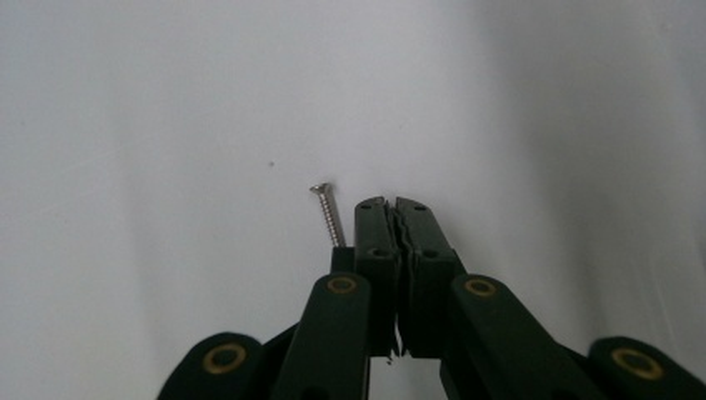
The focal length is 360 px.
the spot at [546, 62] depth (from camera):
11.3 cm
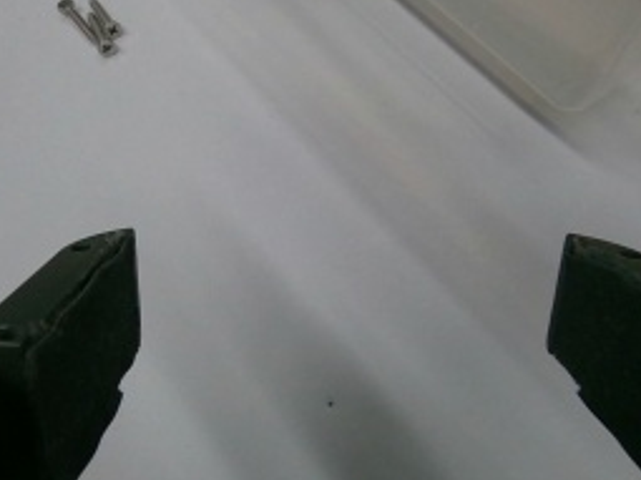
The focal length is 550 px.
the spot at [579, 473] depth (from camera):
13.7 cm
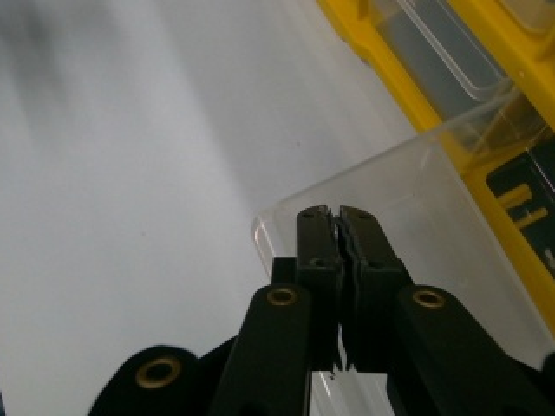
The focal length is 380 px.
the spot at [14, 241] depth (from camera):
29.5 cm
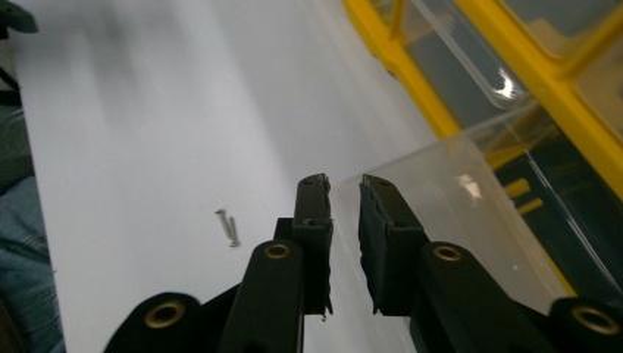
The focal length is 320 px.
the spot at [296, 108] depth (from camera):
28.4 cm
